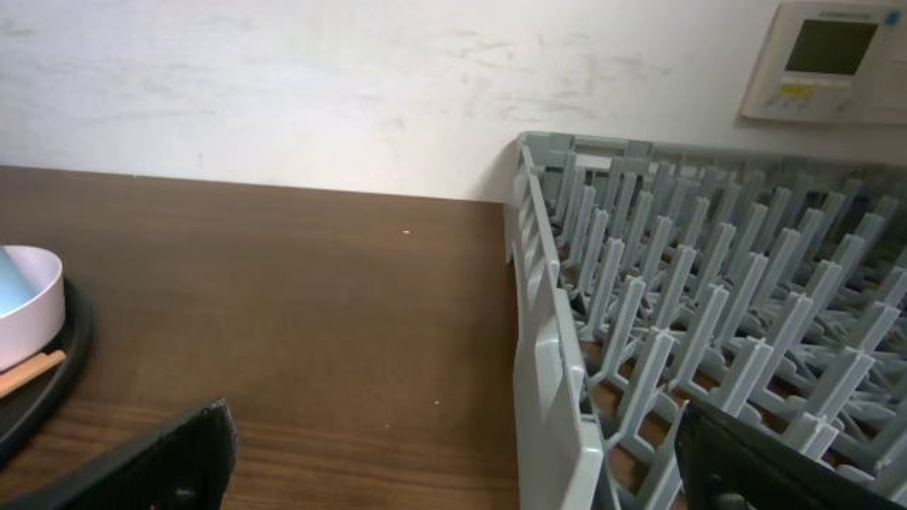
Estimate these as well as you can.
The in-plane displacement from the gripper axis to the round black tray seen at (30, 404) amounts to 0.265 m to the left and 0.135 m down.
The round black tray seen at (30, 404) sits 0.333 m from the gripper's fingertips.
